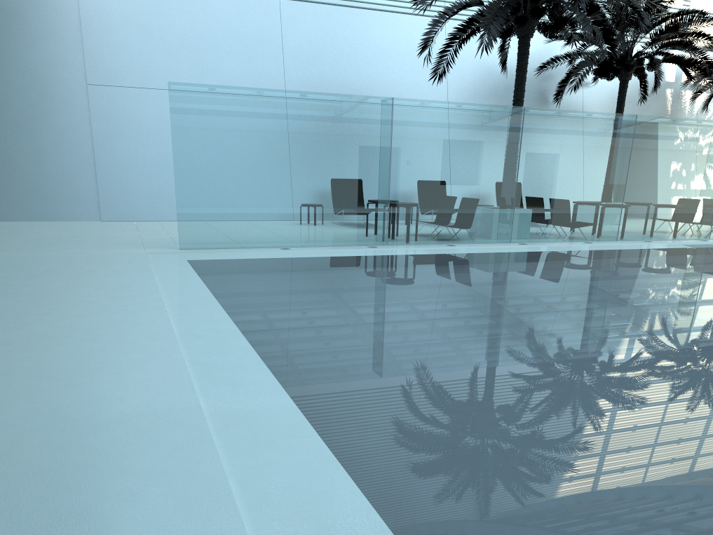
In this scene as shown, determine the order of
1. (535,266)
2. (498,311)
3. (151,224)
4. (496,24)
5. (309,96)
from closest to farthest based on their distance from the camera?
(498,311)
(535,266)
(309,96)
(496,24)
(151,224)

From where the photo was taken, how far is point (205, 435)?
10.6 feet

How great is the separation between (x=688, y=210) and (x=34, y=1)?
16.2 metres

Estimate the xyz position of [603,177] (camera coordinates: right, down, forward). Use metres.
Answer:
(5.34, -1.91, 13.81)

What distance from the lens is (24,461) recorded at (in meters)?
2.86

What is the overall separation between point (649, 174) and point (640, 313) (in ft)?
28.1

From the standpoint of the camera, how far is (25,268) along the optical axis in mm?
8467

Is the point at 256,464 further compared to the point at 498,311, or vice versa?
the point at 498,311

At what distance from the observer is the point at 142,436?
3.18 meters

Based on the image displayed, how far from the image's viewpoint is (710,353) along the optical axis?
5260 mm

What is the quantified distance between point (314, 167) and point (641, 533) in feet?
31.9

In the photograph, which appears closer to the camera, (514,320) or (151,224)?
(514,320)

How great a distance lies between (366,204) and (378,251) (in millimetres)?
1005

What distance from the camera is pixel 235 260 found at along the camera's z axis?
33.0 feet

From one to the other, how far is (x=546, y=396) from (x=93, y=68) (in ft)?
50.7

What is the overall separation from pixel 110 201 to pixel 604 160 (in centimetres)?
1178

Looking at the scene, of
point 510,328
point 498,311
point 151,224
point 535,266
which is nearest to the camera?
point 510,328

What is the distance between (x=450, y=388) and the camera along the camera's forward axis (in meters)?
4.21

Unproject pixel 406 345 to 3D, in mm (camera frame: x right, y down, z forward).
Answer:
(439, 672, 5283)

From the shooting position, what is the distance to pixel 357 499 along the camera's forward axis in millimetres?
2654

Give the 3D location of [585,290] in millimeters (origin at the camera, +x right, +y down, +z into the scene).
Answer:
(3016, 310, 8149)

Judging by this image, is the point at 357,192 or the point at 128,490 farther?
the point at 357,192

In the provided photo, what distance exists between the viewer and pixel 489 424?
3575mm
